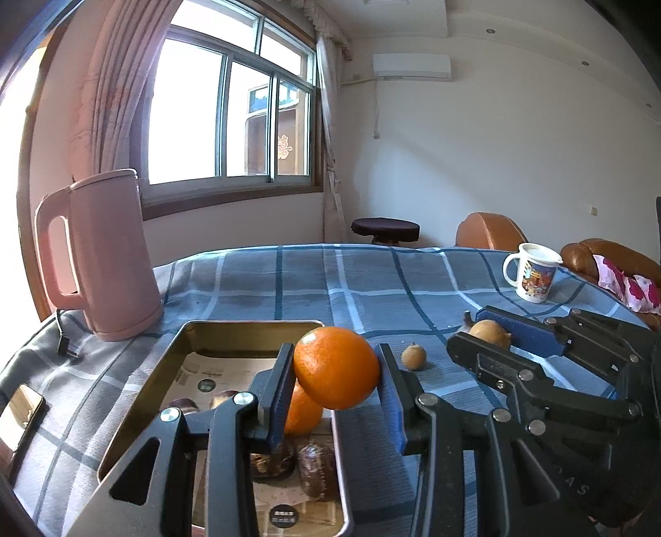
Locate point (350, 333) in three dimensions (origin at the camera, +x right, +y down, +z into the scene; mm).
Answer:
(7, 21, 107)

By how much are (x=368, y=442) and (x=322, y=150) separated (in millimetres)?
2498

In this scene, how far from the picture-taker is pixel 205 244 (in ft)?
4.05

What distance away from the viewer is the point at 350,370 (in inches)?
3.71

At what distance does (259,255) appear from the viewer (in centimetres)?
42.6

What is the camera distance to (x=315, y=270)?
417mm

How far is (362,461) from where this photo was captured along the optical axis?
0.486ft

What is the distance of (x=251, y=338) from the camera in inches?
9.81

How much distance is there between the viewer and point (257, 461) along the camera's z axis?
12.4 centimetres

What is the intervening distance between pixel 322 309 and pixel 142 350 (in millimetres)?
253

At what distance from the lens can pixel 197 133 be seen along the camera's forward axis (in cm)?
107.7

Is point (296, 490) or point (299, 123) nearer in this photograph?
point (296, 490)

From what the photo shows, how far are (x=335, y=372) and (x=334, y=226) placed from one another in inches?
97.72

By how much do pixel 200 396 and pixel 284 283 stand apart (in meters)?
0.23

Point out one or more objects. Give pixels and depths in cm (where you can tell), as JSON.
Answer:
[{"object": "worktop", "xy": [331, 289], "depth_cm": 39.0}, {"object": "printed white mug", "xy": [533, 273], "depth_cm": 36.1}, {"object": "pink electric kettle", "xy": [108, 256]}, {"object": "rectangular metal tin", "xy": [140, 398], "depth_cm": 13.4}, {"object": "small tan fruit", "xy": [414, 356], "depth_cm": 23.7}, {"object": "orange", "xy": [337, 368], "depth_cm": 9.4}]

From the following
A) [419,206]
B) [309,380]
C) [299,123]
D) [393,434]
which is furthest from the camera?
[419,206]

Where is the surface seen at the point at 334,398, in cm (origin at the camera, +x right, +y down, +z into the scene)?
(0.1, 4.4, 9.2)

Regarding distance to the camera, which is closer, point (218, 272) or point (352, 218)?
point (218, 272)
